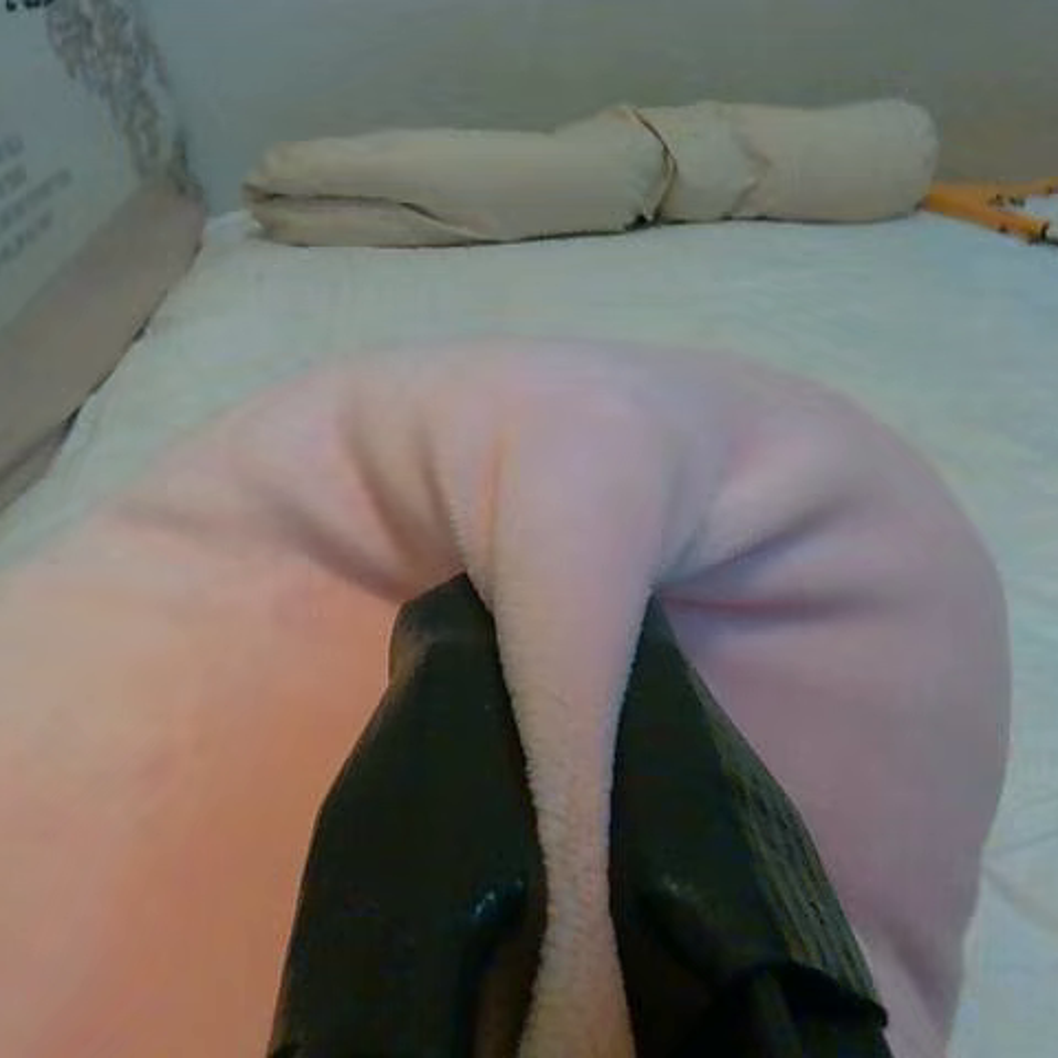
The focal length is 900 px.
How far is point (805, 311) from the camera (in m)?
0.829
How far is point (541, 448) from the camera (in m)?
0.089
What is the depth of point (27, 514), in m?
0.538
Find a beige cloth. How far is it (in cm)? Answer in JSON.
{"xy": [613, 170], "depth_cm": 105.4}
